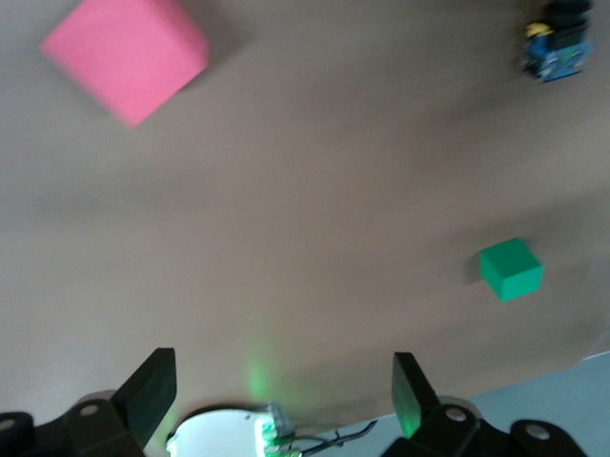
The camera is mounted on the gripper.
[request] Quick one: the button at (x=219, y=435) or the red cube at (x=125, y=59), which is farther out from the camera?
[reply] Probably the button.
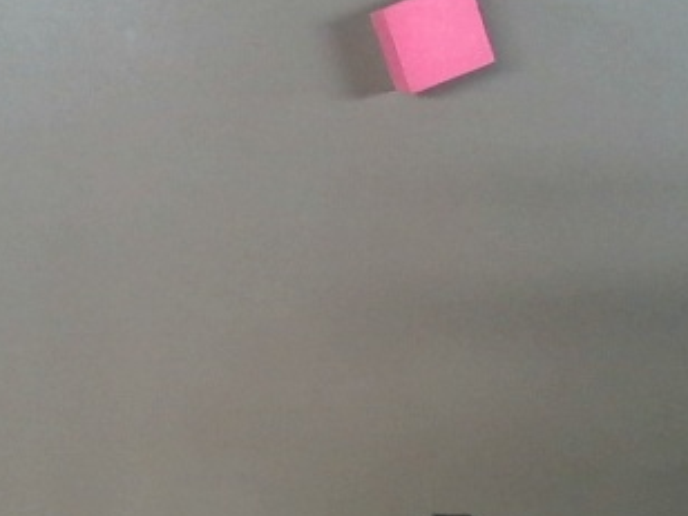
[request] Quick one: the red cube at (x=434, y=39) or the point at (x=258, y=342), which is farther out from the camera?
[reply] Probably the point at (x=258, y=342).
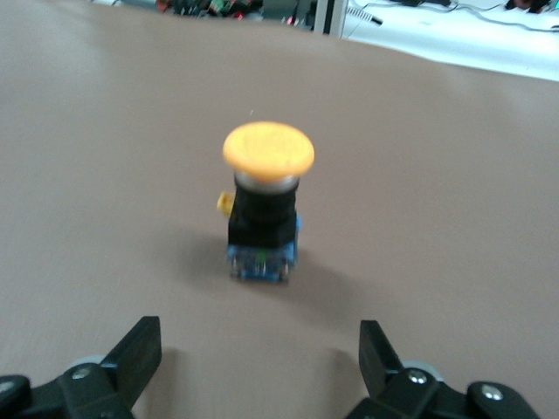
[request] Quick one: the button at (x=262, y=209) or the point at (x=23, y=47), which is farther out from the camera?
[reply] Probably the point at (x=23, y=47).
